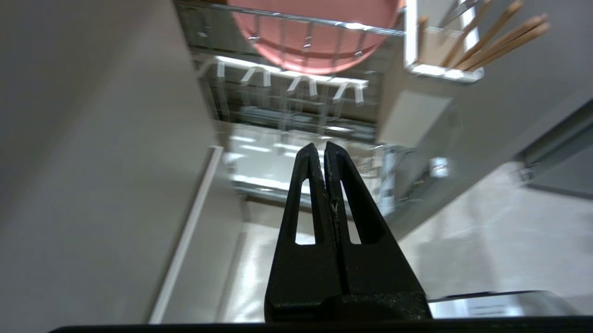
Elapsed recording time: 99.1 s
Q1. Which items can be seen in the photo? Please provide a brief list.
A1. Black gripper fingers, metal wire rack, reddish plate, white holder with wooden sticks or utensil handles

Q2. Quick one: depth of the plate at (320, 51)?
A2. 0.401m

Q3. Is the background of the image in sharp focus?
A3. No, the background appears somewhat blurred.

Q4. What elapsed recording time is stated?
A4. The stated elapsed recording time is 99.1 seconds.

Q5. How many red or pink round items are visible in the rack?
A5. One

